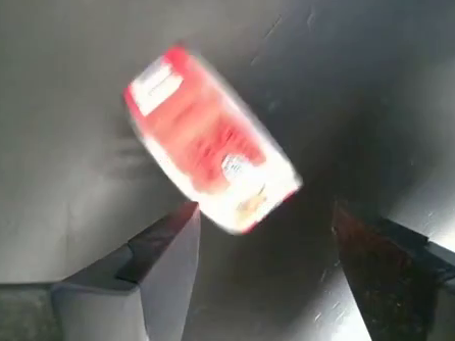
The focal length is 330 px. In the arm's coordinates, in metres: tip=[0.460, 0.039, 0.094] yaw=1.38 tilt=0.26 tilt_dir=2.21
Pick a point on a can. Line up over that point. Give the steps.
Can: at (211, 141)
Spot straight below the gripper: (264, 204)
Offset right in the image ~ -0.018 m
Offset up in the image ~ 0.022 m
Image right, in the arm's axes = (cos(yaw), sin(yaw)) = (cos(1.38), sin(1.38)) = (0.190, 0.982)
Image up, in the arm's axes = (-sin(yaw), cos(yaw)) = (-0.982, 0.190)
Move = offset right * image right + offset up * image up = -0.018 * (0.190, 0.982) + 0.022 * (-0.982, 0.190) = (-0.025, -0.013) m
New position = tip + move = (0.460, 0.039) + (-0.025, -0.013) = (0.435, 0.026) m
Length of the move = sqrt((-0.025)**2 + (-0.013)**2) = 0.028 m
Lined up to begin with (within 0.02 m)? 0.028 >= 0.02, so no
